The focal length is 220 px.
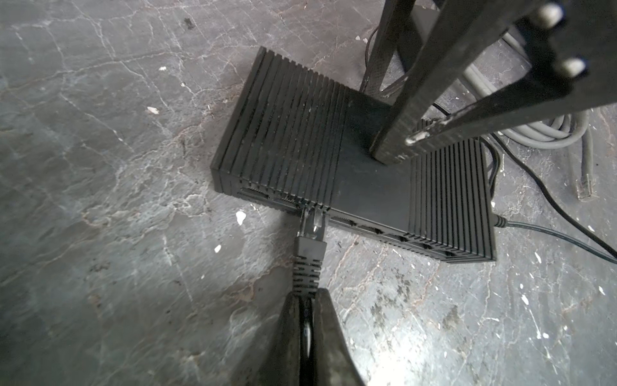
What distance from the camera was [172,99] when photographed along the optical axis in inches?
4.62

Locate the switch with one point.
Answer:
[300, 133]

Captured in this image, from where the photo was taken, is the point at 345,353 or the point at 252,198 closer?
the point at 345,353

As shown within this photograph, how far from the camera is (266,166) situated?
3.55 inches

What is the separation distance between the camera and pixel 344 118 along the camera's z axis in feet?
0.375

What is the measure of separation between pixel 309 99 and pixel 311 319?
9.2 cm

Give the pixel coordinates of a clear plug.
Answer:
[311,227]

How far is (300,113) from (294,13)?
11.5 centimetres

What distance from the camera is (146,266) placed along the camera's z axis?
0.293 feet

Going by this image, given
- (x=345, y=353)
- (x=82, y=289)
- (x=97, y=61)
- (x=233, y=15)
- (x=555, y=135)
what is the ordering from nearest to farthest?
1. (x=345, y=353)
2. (x=82, y=289)
3. (x=97, y=61)
4. (x=233, y=15)
5. (x=555, y=135)

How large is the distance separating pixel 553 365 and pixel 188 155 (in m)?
0.237

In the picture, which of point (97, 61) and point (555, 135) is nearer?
point (97, 61)

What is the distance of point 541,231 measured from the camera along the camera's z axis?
0.167 meters

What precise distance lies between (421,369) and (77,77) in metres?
0.217

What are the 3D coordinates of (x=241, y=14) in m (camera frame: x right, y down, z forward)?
(-0.047, -0.112, 0.154)

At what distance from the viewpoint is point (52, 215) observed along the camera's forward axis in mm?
86

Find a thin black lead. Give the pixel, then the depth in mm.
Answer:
(550, 234), 169 mm

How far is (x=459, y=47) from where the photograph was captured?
0.062 metres

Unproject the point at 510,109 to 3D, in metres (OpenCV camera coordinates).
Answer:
(0.074, -0.025, 0.079)

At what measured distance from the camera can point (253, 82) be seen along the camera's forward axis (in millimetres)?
103
